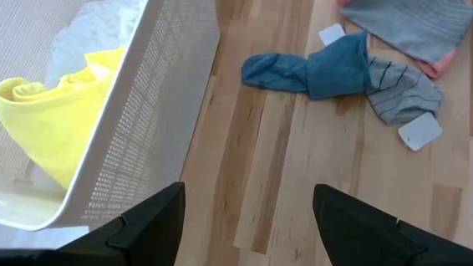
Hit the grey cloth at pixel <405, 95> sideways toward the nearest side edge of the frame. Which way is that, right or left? right
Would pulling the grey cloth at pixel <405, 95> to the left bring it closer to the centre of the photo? yes
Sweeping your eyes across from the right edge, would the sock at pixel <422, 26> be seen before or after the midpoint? before
